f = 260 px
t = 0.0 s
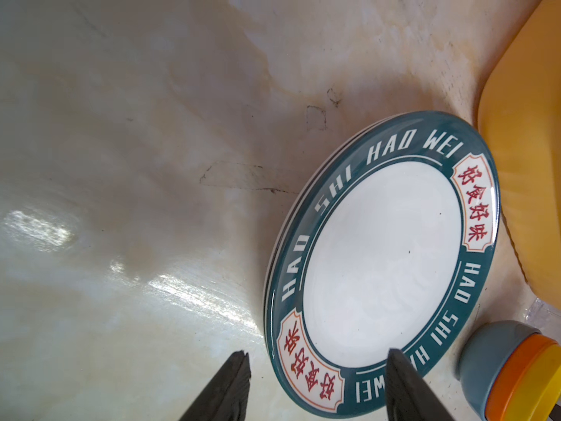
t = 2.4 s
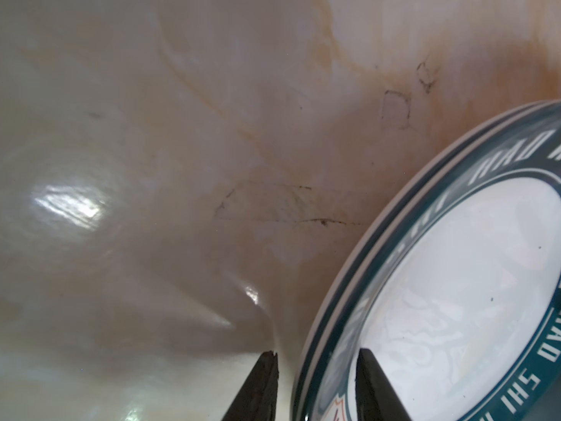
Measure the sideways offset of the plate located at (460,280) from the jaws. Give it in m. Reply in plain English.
Just about 0.07 meters to the right.
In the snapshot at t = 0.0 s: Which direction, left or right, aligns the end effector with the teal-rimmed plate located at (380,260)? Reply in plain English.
Right, judging by the image.
